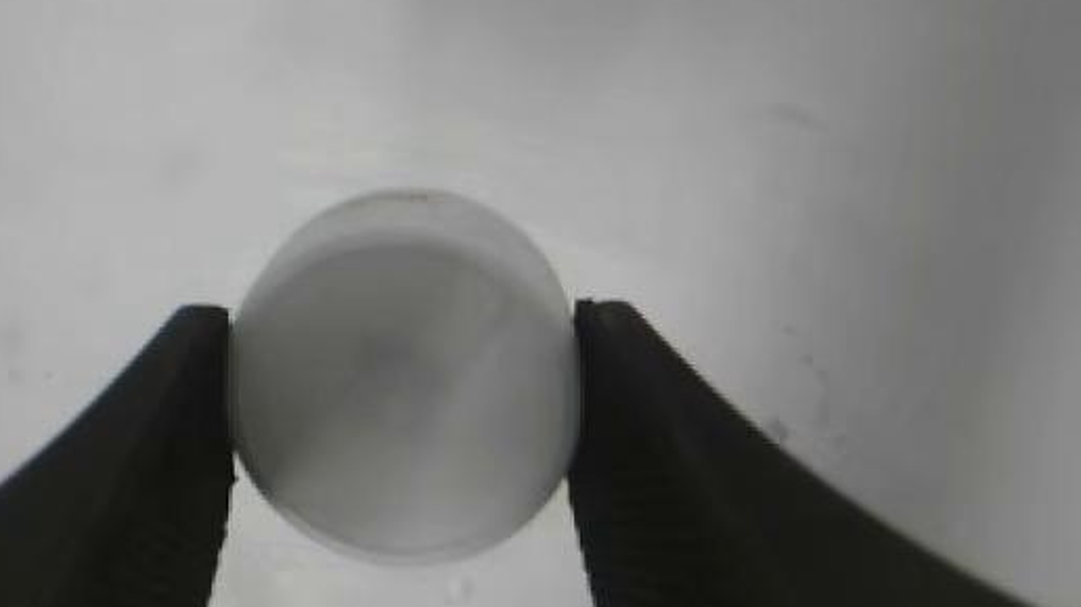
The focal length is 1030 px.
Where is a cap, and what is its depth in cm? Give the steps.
Location: (407, 375)
Endpoints: (229, 376), (577, 376)
Size in pixels = 577 - 229 = 348 px
Actual size ≈ 3.6 cm
Distance from the camera = focal length * actual size / size in pixels = 1030 * 3.6 / 348 = 10.7 cm
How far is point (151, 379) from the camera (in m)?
0.10
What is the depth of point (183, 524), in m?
0.10
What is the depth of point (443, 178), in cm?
19.8
